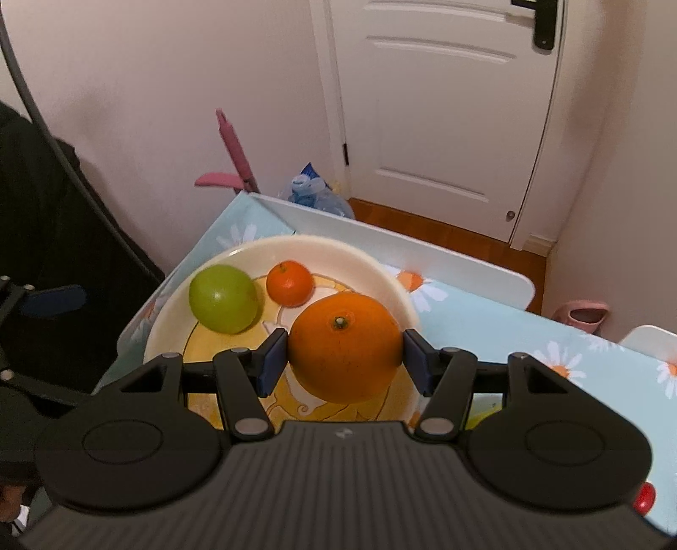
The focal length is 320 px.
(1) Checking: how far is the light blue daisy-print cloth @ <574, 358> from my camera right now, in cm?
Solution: about 19.0 cm
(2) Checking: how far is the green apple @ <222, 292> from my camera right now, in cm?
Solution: about 20.8 cm
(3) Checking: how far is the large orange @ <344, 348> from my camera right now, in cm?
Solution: about 11.8 cm
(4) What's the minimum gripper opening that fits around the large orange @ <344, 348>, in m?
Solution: about 0.048 m
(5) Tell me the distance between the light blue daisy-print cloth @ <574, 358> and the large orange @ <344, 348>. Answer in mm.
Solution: about 200 mm
